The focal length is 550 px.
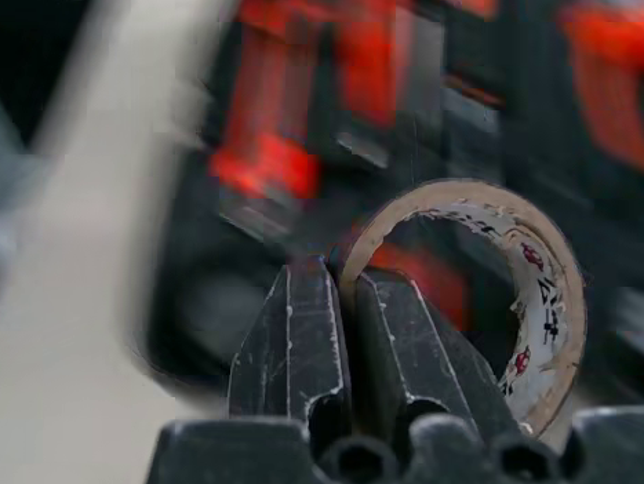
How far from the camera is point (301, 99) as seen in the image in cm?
23.7

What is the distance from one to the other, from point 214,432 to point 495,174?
17.1 centimetres

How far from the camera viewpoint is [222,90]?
9.64 inches

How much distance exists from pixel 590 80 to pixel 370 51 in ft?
0.295

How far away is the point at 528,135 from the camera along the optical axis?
0.680 feet

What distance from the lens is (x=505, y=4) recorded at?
0.244 metres

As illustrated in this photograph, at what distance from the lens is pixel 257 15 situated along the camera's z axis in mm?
268

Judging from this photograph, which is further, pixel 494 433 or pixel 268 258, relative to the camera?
pixel 268 258

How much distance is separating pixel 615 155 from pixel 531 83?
0.139 ft

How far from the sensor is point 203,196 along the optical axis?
21.6 cm

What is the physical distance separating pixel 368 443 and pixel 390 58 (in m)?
0.209

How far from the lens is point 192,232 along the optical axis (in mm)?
208

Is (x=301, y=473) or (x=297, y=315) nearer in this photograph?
(x=301, y=473)

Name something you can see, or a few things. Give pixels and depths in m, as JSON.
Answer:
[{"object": "small tape roll", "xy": [542, 306], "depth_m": 0.123}]

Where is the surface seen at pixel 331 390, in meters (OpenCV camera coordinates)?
(0.001, 0.017, 0.062)

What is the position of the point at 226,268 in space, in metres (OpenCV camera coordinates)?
(-0.035, 0.010, 0.202)

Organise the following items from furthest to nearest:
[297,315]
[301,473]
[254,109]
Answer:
[254,109], [297,315], [301,473]

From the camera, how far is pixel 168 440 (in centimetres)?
5.9
